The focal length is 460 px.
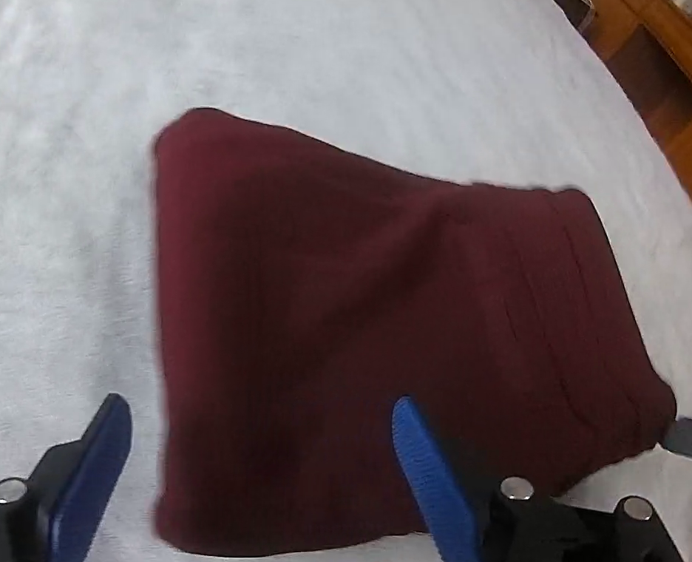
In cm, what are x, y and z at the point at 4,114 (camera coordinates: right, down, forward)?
(-23.5, -12.1, 23.8)

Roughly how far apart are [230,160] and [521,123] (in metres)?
0.384

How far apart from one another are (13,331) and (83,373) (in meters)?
0.044

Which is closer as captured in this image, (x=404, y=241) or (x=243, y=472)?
(x=243, y=472)

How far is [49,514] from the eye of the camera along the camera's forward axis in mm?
60

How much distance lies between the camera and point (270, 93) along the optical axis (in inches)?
14.02

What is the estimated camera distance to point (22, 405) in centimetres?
16.6

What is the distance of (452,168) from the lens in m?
0.384

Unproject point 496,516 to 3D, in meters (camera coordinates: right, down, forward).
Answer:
(0.031, 0.045, 0.077)

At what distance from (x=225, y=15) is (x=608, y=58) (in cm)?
196.5

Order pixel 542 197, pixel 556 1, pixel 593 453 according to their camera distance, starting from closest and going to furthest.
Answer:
pixel 593 453, pixel 542 197, pixel 556 1

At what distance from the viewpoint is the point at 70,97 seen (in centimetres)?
27.2

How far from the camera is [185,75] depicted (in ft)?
1.087

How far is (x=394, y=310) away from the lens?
8.81 inches

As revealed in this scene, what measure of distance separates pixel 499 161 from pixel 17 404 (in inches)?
17.05

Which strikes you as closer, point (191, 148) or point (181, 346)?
point (181, 346)

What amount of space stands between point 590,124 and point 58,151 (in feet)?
2.177

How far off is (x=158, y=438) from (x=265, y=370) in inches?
2.63

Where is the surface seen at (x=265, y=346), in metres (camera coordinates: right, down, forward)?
(-0.033, 0.027, 0.186)

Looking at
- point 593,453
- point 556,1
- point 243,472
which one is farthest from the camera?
point 556,1

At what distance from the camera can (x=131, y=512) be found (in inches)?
6.61

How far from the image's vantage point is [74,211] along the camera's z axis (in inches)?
9.09

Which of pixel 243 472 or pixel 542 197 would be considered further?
pixel 542 197
